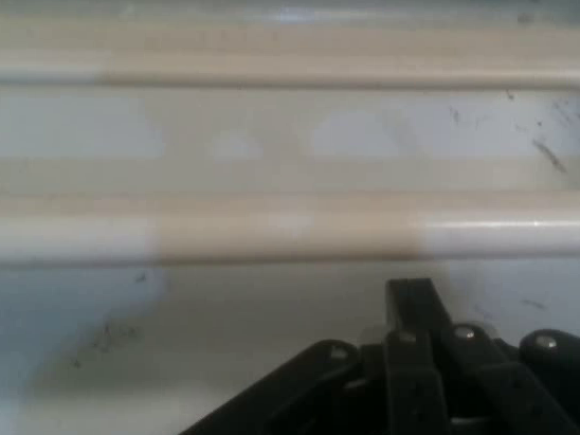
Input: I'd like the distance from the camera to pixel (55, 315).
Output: 27.6 cm
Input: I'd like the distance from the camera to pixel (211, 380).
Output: 26.7 cm
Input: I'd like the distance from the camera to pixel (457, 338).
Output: 13.5 cm
